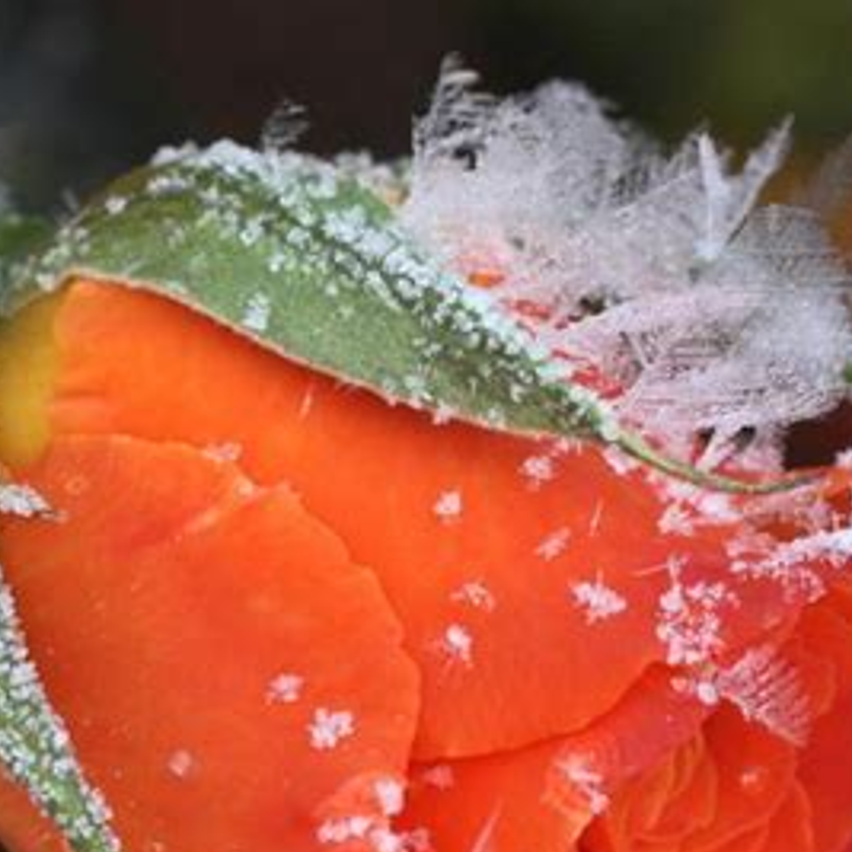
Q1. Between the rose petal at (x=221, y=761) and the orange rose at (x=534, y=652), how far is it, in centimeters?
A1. ~0.9 cm

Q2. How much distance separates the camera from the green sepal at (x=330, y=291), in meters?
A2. ~0.117 m

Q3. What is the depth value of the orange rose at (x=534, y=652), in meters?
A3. ~0.111 m

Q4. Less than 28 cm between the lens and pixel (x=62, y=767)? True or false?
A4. True

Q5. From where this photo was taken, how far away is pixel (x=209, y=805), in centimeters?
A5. ~11.2 cm

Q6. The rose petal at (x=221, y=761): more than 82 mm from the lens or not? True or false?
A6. True

